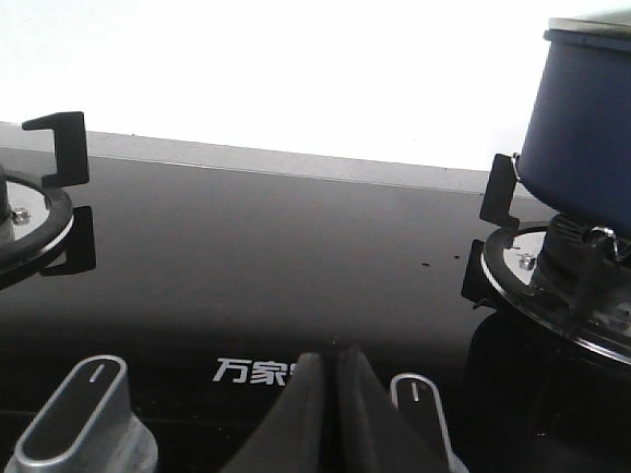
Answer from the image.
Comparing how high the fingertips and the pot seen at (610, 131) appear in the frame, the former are lower.
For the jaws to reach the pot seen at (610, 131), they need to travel 129 millimetres right, 31 millimetres up and 151 millimetres forward.
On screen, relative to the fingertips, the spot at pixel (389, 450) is lower.
